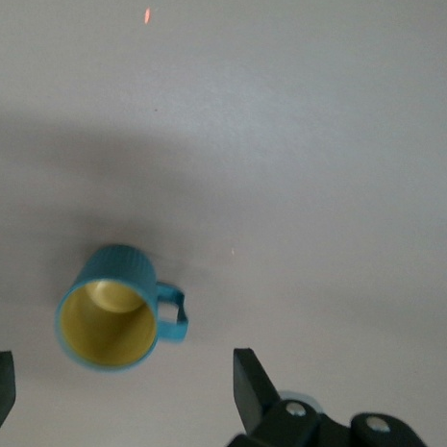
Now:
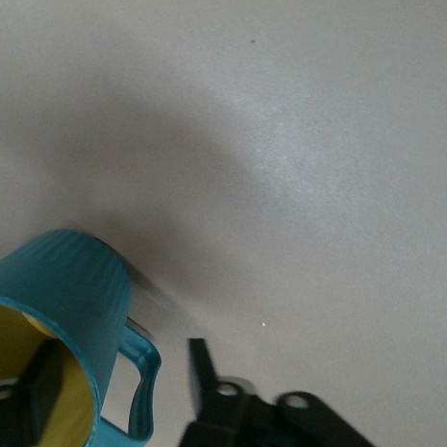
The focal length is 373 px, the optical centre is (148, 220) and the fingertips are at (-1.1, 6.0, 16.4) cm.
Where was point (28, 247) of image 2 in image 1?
[91, 262]
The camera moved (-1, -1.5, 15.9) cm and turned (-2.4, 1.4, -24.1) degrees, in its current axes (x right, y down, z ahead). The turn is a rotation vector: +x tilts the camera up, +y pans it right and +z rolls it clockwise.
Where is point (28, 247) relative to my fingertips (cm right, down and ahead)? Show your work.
Match in image 1: (91, 262)
Lens distortion: small
Corrected for the turn = (91, 262) rotated by (2.4, -1.4, 24.1) degrees = (73, 218)
Parallax in x = 73 - 28 = 45 px
Pixels from centre = 73 - 148 = -75 px
Depth = (focal length * move right - pixels from centre * move ahead) / parallax = (373 * (-1) - (-75) * 15.9) / 45 = (-373 - (-1192.5)) / 45 = 819.5 / 45 = 18.2 cm
Right of the camera = (x - centre x) * depth / focal length = (28 - 148) * 18.2 / 373 = -5.9 cm
Down from the camera = (y - centre y) * depth / focal length = (247 - 220) * 18.2 / 373 = 1.3 cm
Offset = (right, down, depth) - fingertips = (-5.9, 1.3, 18.2) - (-1.1, 6.0, 16.4) = (-4.8, -4.7, 1.8) cm
Between the fingers? no
